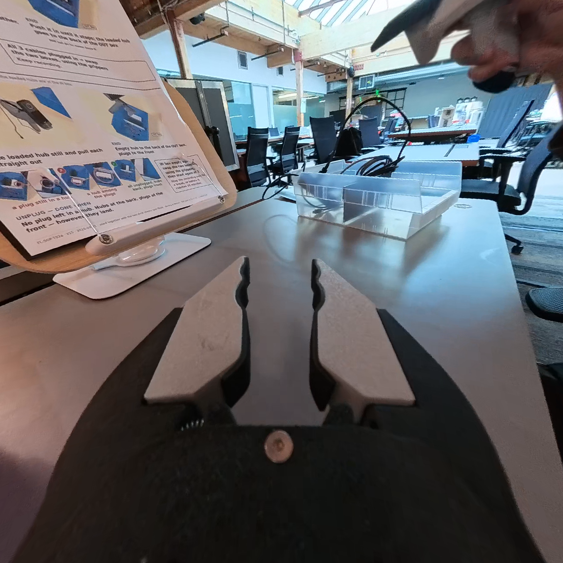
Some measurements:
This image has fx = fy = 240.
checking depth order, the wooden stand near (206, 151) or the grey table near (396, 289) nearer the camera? The grey table is the nearer one.
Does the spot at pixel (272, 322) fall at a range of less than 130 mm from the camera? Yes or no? no
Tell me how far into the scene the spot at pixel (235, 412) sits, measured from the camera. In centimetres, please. The camera is 18.1 cm from the spot at pixel (235, 412).
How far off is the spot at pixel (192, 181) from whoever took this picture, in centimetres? 38.5 cm, roughly.
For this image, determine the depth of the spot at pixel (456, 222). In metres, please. Somewhere near 0.476 m.
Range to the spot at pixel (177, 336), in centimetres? Approximately 8.1 cm.
